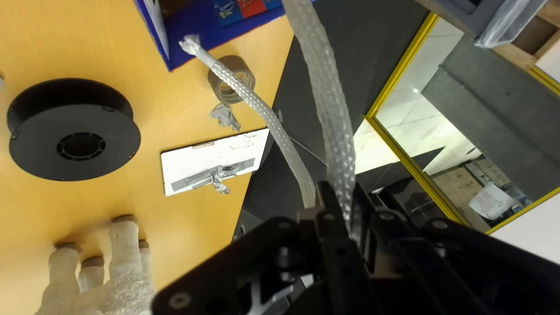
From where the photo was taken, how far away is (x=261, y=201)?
1.185 meters

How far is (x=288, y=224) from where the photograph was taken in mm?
119

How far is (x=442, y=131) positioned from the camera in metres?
4.907

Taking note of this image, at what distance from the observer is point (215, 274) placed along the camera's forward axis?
93 mm

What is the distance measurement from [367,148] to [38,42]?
3.898 meters

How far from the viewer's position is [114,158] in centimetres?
62.6

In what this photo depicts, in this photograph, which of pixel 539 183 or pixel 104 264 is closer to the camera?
pixel 104 264

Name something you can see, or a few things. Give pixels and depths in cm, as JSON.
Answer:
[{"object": "toy sheep", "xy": [124, 280], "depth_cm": 75.2}]

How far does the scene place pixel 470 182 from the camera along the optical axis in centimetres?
680.5

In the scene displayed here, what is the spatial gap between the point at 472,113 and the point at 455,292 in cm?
374.8

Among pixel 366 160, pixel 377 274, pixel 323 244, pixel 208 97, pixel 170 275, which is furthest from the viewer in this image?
pixel 366 160

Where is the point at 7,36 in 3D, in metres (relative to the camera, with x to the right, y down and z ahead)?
(-0.382, -0.171, 0.448)

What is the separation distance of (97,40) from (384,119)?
3.530 meters

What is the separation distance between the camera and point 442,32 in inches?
112.90

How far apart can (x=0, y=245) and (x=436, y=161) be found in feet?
21.252

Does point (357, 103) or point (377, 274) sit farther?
point (357, 103)

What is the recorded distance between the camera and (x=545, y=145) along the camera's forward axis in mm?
2802

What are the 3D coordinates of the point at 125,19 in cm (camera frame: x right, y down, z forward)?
(-24.5, -22.0, 50.4)
